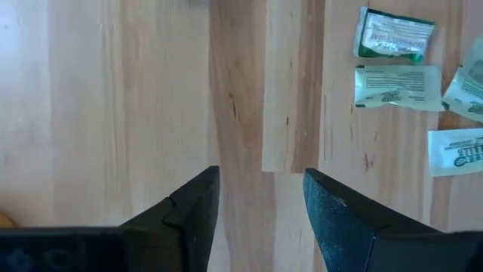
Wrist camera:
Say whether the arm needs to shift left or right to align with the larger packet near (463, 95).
right

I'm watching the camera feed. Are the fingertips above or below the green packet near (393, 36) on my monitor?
below

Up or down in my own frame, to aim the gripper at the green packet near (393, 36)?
up

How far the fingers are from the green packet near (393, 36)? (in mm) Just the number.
155

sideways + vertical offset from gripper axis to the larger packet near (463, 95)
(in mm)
right by 153; up by 24

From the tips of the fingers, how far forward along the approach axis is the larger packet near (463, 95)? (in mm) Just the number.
84

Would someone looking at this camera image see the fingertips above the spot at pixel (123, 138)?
no

